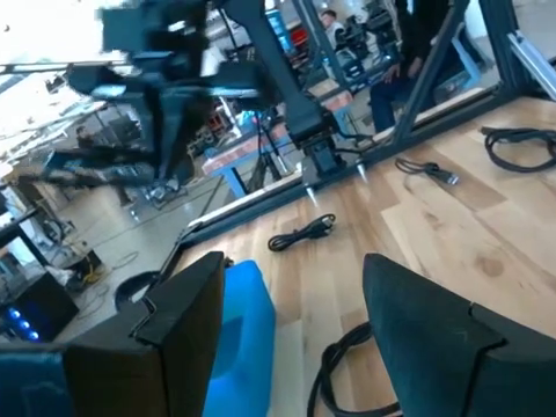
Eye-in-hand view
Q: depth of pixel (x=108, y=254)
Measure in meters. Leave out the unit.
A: 4.719
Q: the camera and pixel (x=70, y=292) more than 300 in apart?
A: No
